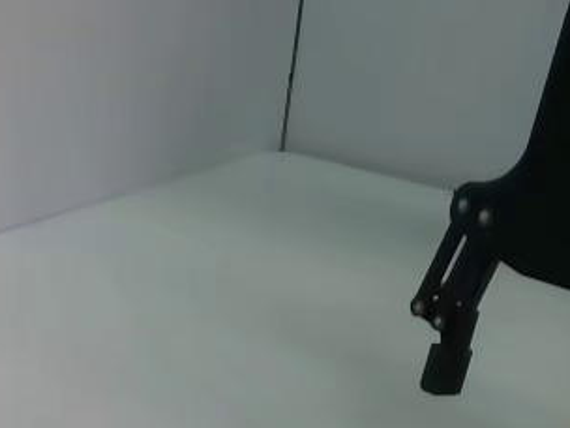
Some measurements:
Give me the range from the camera to pixel (x=402, y=402). [mm] Don't use digits.

five hundred millimetres

How far is pixel (x=359, y=312) from me, looking through this camera, in mm? Don't use digits.

five hundred ninety-five millimetres

Pixel (x=297, y=278) is how far from the camera, in mm? Don't use digits.

six hundred thirty-four millimetres

How distant is pixel (x=252, y=81) from pixel (x=308, y=314), in mm? Don't use digits.

two hundred ninety-eight millimetres

From the camera's point of view, which is nearer: pixel (x=252, y=81) or pixel (x=254, y=344)?

pixel (x=254, y=344)

what is distance of pixel (x=220, y=107) to the camera
[mm] Don't use digits.

eight hundred twelve millimetres

How far does pixel (x=359, y=312) sit from pixel (x=297, y=278), in mm? Don't use digits.

fifty-three millimetres

